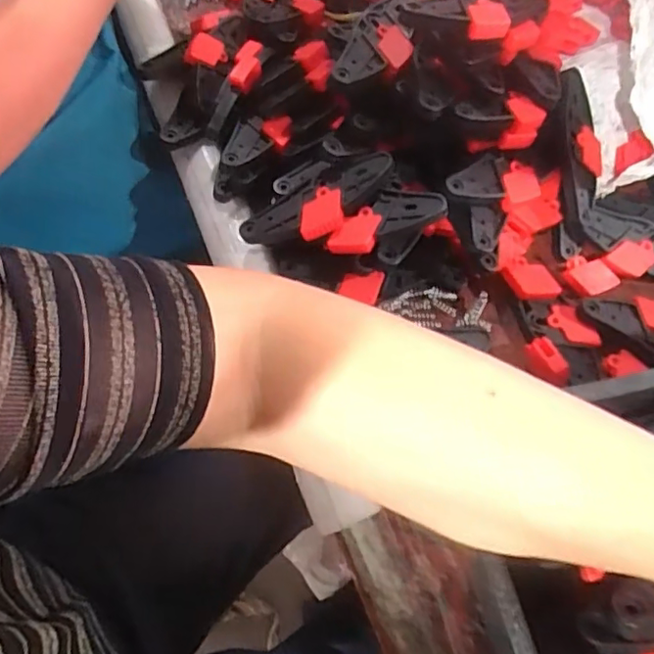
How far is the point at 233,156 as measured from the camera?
0.448m

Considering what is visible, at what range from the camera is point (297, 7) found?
20.94 inches

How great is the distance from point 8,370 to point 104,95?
0.398 meters

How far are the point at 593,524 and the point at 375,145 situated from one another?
0.316 m

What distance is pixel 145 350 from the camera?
21.4 centimetres

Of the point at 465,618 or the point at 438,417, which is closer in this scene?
the point at 438,417

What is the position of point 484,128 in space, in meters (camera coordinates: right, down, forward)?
(0.117, -0.149, 0.417)

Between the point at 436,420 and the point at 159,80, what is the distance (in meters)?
0.439

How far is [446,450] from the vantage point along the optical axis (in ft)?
0.755

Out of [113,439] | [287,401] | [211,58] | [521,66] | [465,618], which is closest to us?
[113,439]

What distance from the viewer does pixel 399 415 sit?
23.2 centimetres

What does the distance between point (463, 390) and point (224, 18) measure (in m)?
0.491

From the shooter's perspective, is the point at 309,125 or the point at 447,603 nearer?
the point at 447,603

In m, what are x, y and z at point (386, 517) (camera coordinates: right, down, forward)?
(0.039, 0.125, 0.402)

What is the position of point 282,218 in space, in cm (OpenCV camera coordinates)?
(-3.5, -8.5, 43.8)

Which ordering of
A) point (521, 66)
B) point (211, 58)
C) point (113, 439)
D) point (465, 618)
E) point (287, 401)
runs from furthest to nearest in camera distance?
point (211, 58) → point (521, 66) → point (465, 618) → point (287, 401) → point (113, 439)

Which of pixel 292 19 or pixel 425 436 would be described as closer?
pixel 425 436

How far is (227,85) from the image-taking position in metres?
0.460

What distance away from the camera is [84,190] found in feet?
1.604

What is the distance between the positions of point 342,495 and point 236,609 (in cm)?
70.9

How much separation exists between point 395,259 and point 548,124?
16.3cm

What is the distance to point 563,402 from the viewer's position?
0.232 metres

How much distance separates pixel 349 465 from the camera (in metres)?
0.243
